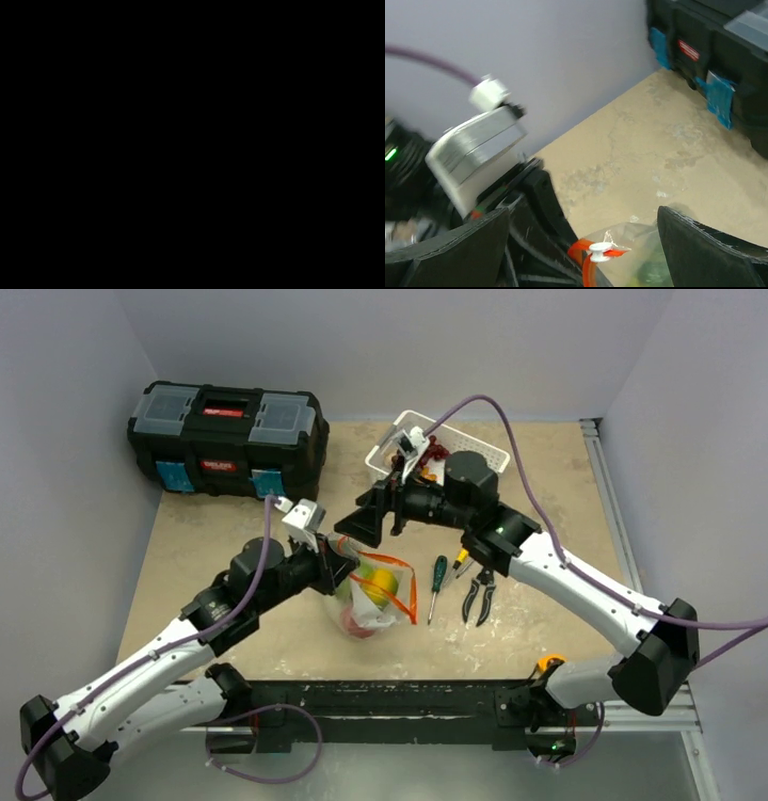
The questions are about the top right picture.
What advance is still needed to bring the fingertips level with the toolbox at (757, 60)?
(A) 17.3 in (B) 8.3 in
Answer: (B) 8.3 in
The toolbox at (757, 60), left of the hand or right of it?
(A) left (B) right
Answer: (B) right
